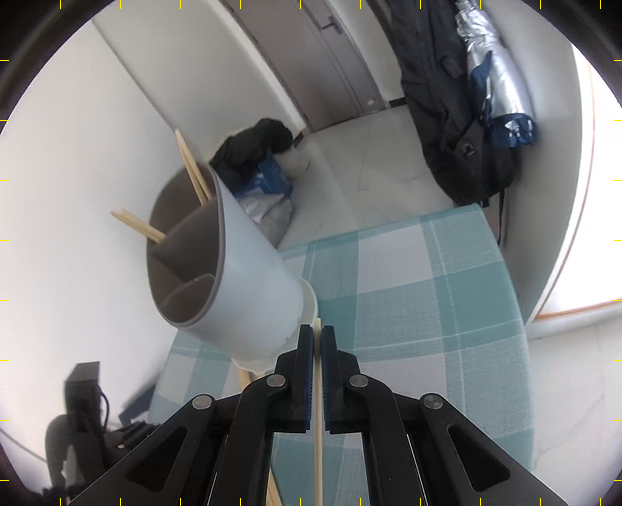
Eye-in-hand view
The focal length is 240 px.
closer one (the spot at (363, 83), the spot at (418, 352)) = spot at (418, 352)
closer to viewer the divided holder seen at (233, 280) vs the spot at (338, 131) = divided holder seen at (233, 280)
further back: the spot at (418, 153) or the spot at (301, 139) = spot at (301, 139)
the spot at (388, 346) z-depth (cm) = 18
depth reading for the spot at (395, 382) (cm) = 16
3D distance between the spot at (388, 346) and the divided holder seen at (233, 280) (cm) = 13
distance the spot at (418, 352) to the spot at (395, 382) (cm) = 3
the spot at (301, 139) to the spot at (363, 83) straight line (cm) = 87
